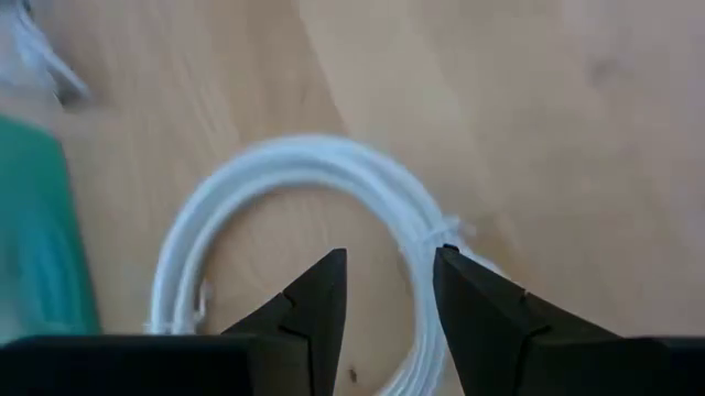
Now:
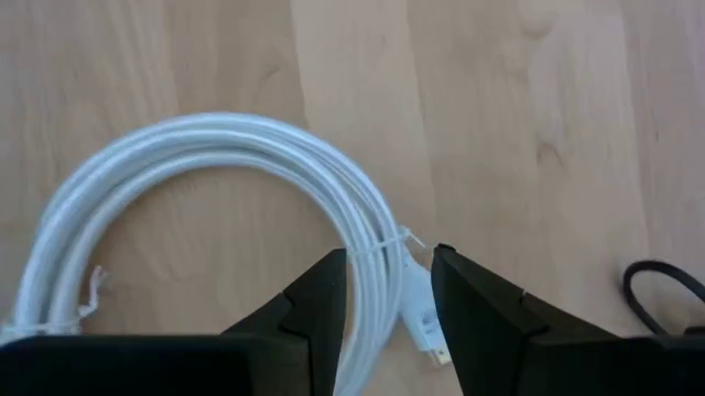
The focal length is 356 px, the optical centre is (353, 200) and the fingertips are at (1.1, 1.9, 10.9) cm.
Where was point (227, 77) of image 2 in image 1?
[273, 105]
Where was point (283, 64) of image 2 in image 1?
[314, 83]
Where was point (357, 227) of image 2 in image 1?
[403, 220]
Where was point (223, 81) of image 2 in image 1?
[269, 107]
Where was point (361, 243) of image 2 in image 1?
[410, 237]
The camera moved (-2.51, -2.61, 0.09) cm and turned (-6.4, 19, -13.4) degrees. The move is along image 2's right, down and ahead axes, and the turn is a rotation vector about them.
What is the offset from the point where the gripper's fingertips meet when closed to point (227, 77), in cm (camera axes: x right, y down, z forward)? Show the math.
Match in image 1: (273, 105)
Lens distortion: small
With the camera's turn undone = (273, 105) rotated by (6.4, -19, 13.4) degrees = (164, 10)
Disparity in y = 10 - 77 = -67 px
Pixels from centre = 10 - 200 = -190 px
Depth = (focal length * move down - pixels from centre * move ahead) / disparity = (356 * (-2.61) - (-190) * 0.09) / (-67) = (-929.16 - (-17.1)) / (-67) = -912.06 / (-67) = 13.6 cm
Right of the camera = (x - centre x) * depth / focal length = (227 - 353) * 13.6 / 356 = -4.8 cm
Down from the camera = (y - centre y) * depth / focal length = (77 - 200) * 13.6 / 356 = -4.7 cm
Offset = (right, down, depth) - fingertips = (-4.8, -4.7, 13.6) - (1.1, 1.9, 10.9) = (-5.9, -6.6, 2.7) cm
Would the fingertips close on that exact spot? no
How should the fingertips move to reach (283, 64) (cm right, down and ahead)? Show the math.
Match in image 1: (314, 83)
Lens distortion: small
With the camera's turn undone = (314, 83) rotated by (6.4, -19, 13.4) degrees = (220, 3)
Disparity in x = 220 - 283 = -63 px
Pixels from centre = 220 - 353 = -133 px
Depth = (focal length * move right - pixels from centre * move ahead) / disparity = (356 * (-2.51) - (-133) * 0.09) / (-63) = (-893.56 - (-11.97)) / (-63) = -881.59 / (-63) = 14.0 cm
Right of the camera = (x - centre x) * depth / focal length = (283 - 353) * 14.0 / 356 = -2.8 cm
Down from the camera = (y - centre y) * depth / focal length = (64 - 200) * 14.0 / 356 = -5.3 cm
Offset = (right, down, depth) - fingertips = (-2.8, -5.3, 14.0) - (1.1, 1.9, 10.9) = (-3.9, -7.2, 3.1) cm
Would the fingertips close on that exact spot? no
